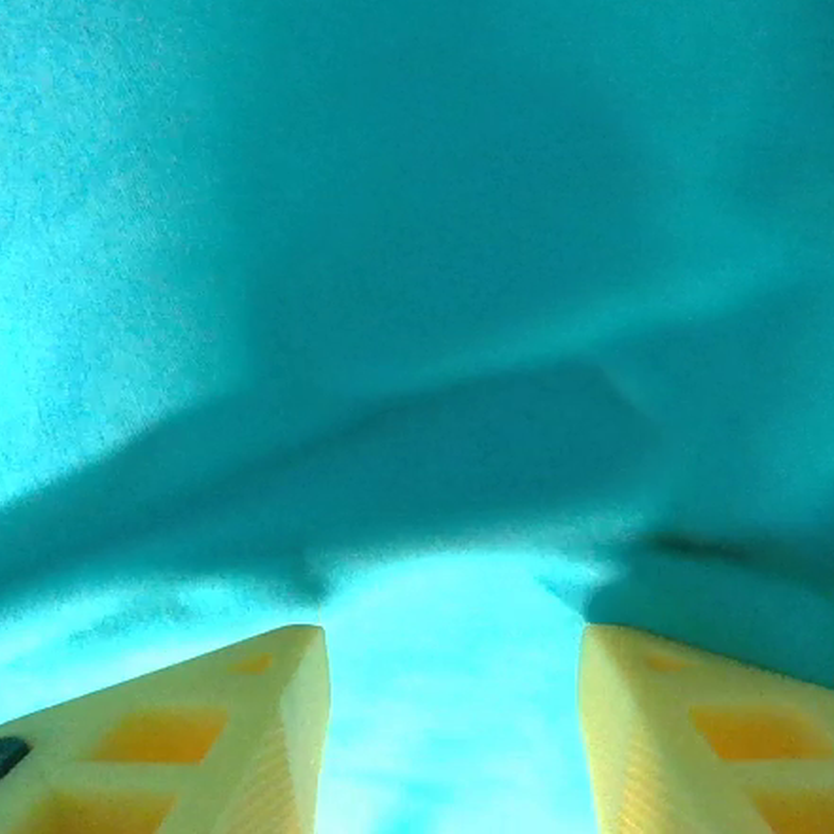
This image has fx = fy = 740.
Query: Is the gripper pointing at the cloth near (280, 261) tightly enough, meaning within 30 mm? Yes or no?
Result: No.
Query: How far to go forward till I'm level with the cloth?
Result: The cloth: 9 mm.
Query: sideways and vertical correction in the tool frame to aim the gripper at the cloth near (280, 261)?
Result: Shift 19 mm left and 49 mm up.
